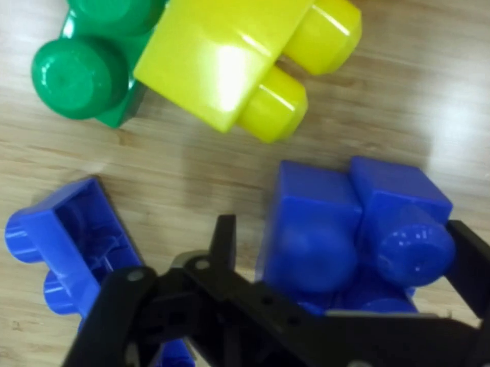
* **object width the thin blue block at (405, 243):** 3.3 centimeters
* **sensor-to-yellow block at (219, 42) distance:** 12.4 centimeters
